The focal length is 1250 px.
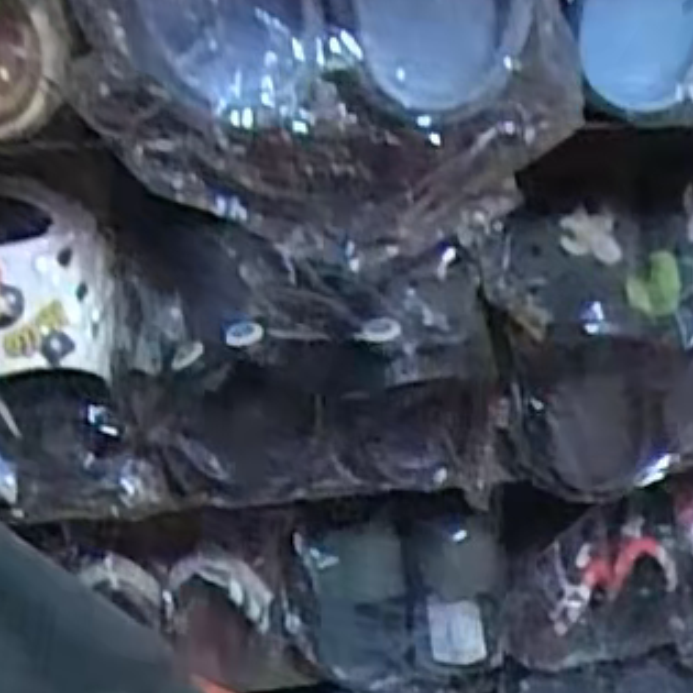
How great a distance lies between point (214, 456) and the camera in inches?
26.71

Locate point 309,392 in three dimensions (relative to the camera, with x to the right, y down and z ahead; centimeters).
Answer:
(-1.9, 2.5, 66.0)

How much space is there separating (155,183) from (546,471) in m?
0.287

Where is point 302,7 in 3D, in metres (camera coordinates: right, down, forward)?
(-0.017, -0.140, 0.535)

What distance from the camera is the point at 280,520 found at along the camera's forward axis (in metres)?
0.840

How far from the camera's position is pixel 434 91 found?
55.5cm

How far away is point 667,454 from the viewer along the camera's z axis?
712mm

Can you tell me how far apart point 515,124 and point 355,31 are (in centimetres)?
8.0

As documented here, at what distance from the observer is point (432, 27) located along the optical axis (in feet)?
1.771

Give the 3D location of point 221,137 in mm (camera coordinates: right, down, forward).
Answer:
(-52, -87, 540)

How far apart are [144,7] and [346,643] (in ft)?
1.708

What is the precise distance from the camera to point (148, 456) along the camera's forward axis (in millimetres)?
697

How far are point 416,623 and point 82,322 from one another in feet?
1.109

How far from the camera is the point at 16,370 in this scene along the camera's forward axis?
2.177ft

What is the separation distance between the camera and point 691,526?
2.840 ft

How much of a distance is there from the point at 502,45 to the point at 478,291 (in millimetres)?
159

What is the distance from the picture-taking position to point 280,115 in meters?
0.537

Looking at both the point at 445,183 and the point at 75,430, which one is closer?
the point at 445,183

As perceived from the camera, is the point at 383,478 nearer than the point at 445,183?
No

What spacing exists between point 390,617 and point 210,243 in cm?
32.8
